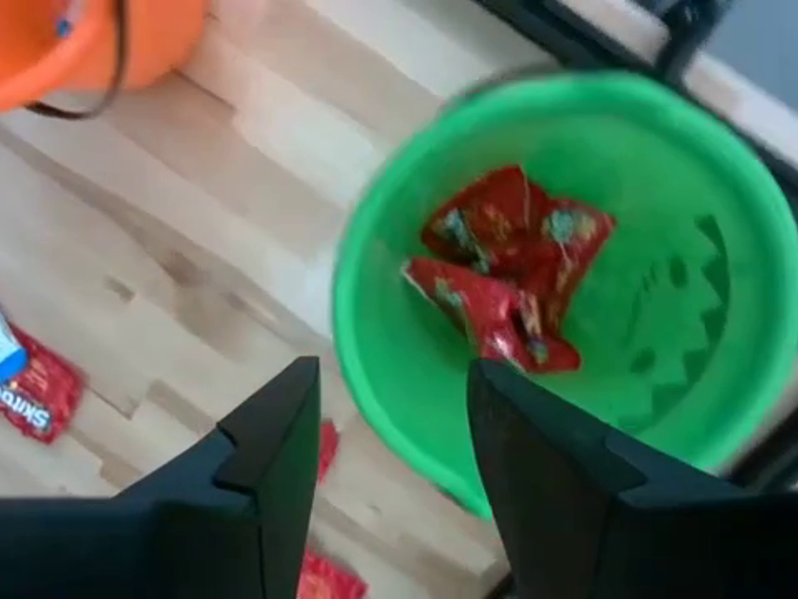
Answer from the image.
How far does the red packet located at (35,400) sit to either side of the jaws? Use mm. 250 mm left to line up with the red packet located at (35,400).
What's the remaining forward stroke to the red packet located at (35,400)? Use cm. Around 25.1 cm to go.
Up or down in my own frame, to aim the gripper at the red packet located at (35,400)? To aim directly at the red packet located at (35,400), the end effector must shift, in its own frame, down.
